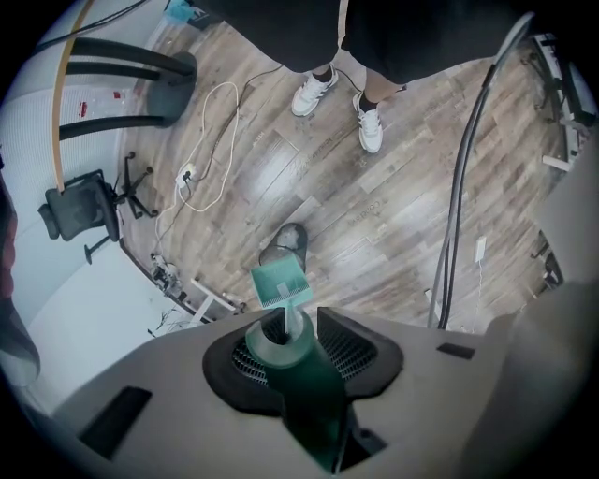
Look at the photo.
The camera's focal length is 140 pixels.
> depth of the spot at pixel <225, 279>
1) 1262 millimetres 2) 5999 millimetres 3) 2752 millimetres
1) 1262 millimetres
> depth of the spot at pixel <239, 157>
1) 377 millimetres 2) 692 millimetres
2) 692 millimetres
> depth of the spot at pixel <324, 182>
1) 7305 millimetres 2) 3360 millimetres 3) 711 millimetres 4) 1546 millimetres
3) 711 millimetres
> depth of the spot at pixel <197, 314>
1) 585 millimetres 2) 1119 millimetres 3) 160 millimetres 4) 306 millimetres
2) 1119 millimetres
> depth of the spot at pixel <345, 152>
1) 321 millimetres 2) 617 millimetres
2) 617 millimetres
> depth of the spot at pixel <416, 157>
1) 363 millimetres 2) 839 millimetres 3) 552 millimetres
3) 552 millimetres
